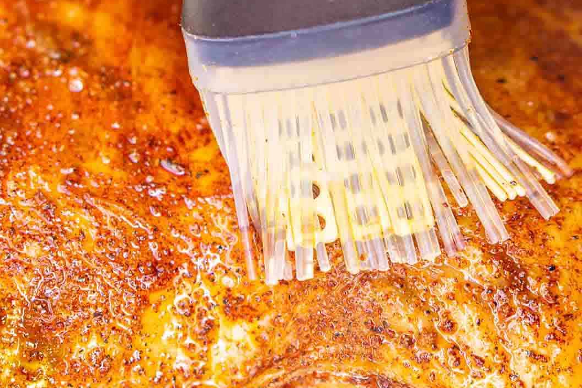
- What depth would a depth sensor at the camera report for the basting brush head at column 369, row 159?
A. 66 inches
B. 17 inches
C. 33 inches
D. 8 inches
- D. 8 inches
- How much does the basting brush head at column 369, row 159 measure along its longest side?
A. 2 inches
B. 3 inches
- A. 2 inches
